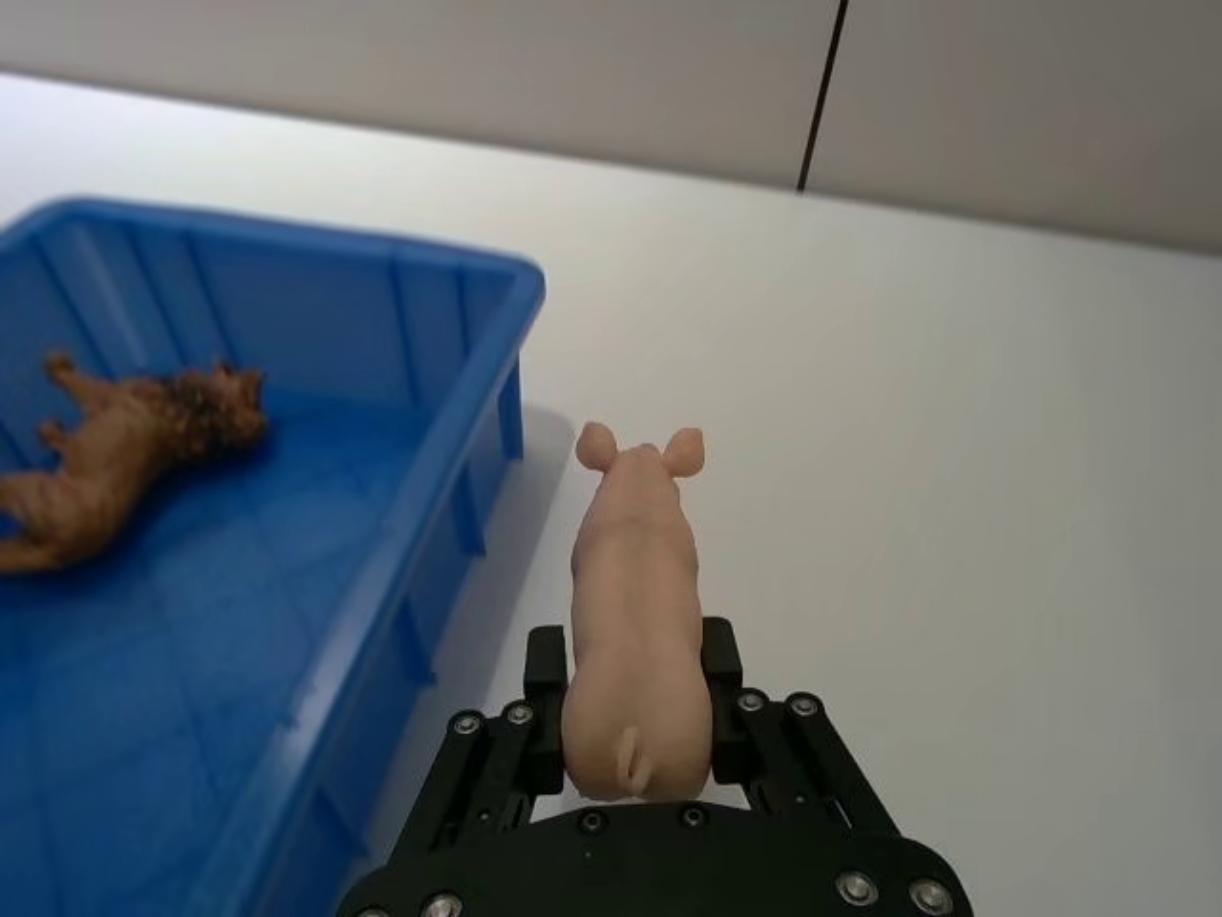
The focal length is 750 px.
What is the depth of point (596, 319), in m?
0.347
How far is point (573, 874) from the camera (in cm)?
10.1
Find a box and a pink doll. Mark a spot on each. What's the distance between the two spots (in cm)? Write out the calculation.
Box: at (478, 409), depth ≈ 19.7 cm
Pink doll: at (634, 608), depth ≈ 15.0 cm
Offset across the image ≈ 5.8 cm
Depth offset = 19.7 − 15.0 = 4.7 cm
Straight-line distance = √(offset across the image² + depth offset²) = √(5.8² + 4.7²) = 7.5 cm
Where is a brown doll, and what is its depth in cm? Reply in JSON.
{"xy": [126, 449], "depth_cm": 23.7}
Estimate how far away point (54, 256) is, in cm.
25.3
